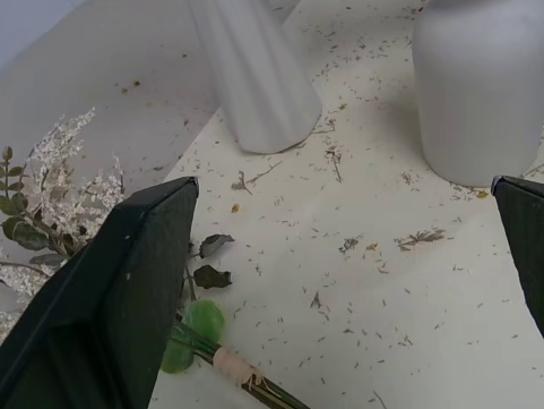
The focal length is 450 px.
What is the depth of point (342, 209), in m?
0.303
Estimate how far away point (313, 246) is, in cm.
28.9
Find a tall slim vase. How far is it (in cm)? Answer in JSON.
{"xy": [270, 101], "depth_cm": 31.6}
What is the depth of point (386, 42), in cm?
41.2
